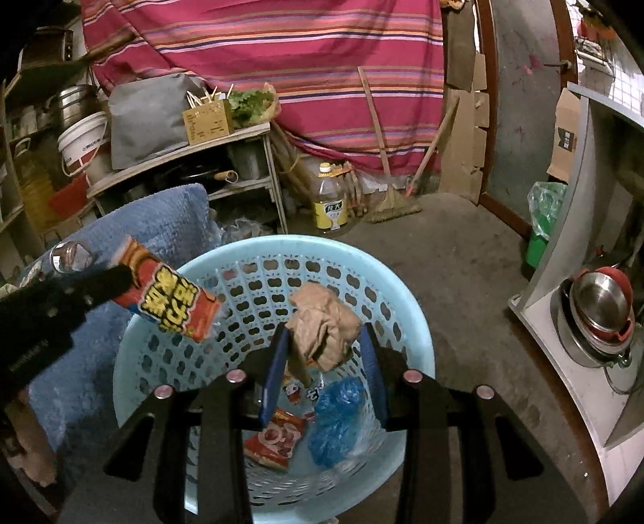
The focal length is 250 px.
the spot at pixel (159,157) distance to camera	685 millimeters
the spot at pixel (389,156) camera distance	1235 millimeters
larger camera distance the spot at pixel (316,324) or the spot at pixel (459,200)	The spot at pixel (459,200)
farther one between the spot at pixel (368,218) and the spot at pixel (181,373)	The spot at pixel (368,218)
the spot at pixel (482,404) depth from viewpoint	56 millimeters
